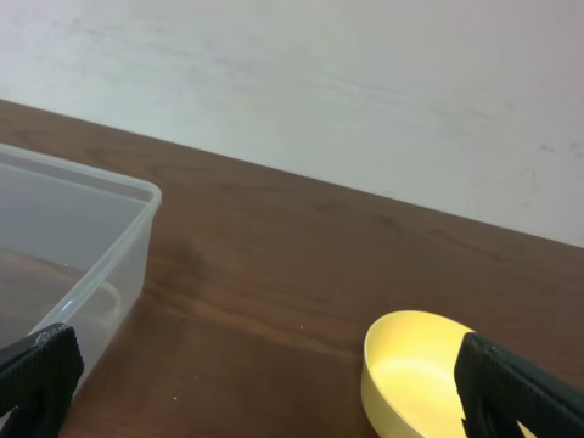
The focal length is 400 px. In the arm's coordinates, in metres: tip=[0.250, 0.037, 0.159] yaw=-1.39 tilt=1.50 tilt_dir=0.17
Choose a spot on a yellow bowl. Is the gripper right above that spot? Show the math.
Yellow bowl: pixel (413, 406)
Spot straight below the gripper: below the picture
Error right in the picture ≈ 0.137 m
Error up in the picture ≈ 0.123 m
Picture right, in the arm's axes = (cos(yaw), sin(yaw)) = (cos(-1.39), sin(-1.39)) = (0.180, -0.984)
Picture up, in the arm's axes = (-sin(yaw), cos(yaw)) = (0.984, 0.180)
Move = error right × picture right + error up × picture up = 0.137 × (0.180, -0.984) + 0.123 × (0.984, 0.180) = (0.146, -0.113) m
New position = tip + move = (0.250, 0.037) + (0.146, -0.113) = (0.396, -0.076) m
Length of the move = √(0.146² + (-0.113)²) = 0.185 m
Lined up (within 0.02 m)? 0.185 ≥ 0.02, so no
